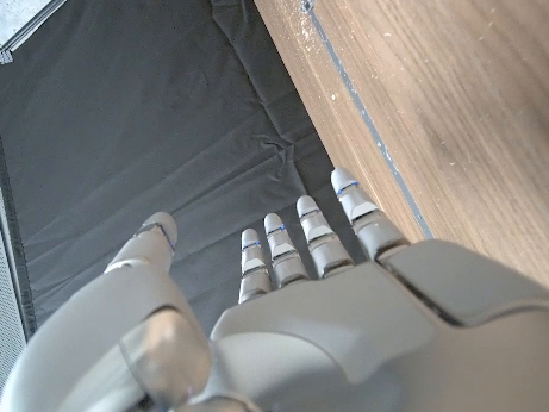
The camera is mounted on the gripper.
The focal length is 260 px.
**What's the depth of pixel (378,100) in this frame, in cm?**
26.3 centimetres.

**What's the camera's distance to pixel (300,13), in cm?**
36.7 centimetres.

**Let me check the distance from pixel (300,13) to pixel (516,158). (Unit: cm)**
31.9 centimetres.

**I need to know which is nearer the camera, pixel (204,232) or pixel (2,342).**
Pixel (204,232).

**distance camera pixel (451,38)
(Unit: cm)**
15.3 centimetres.

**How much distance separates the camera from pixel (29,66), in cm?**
78.6 centimetres.

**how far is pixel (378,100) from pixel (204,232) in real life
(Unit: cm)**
44.3 centimetres.

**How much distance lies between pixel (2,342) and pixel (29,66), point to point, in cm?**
109.8 centimetres.

